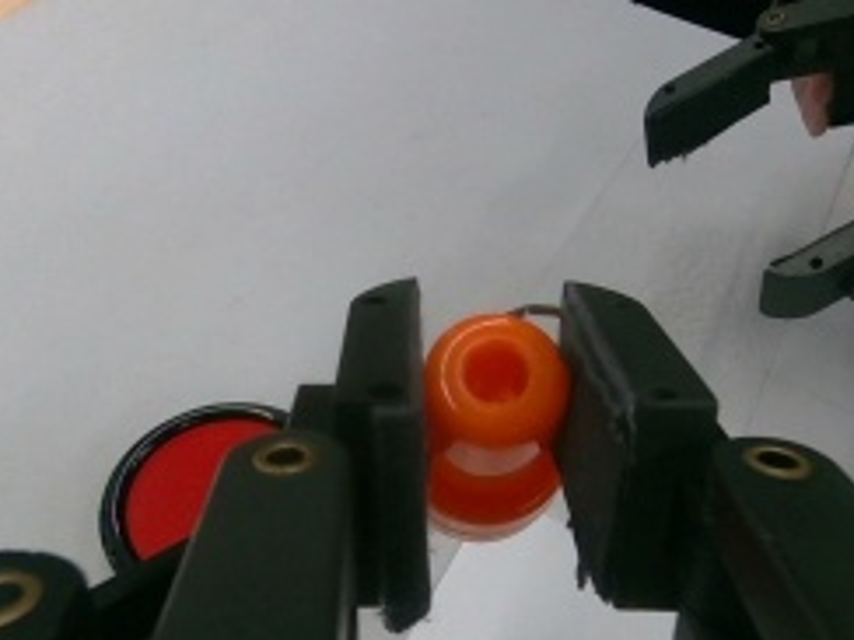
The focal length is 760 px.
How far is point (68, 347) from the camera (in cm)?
25.3
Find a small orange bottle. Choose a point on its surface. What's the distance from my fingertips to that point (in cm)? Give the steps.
Where the fingertips would meet: at (471, 387), depth ≈ 10.8 cm
Small orange bottle: at (495, 379), depth ≈ 10.7 cm
Ahead = object depth - fingertip depth = 10.7 - 10.8 = -0.1 cm
Right of the fingertips ≈ 0.3 cm
Down from the fingertips ≈ -0.1 cm
Distance = √(ahead² + right² + down²) = √((-0.1)² + 0.3² + (-0.1)²) = 0.3 cm
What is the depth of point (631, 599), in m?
0.091
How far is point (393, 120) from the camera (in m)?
0.350
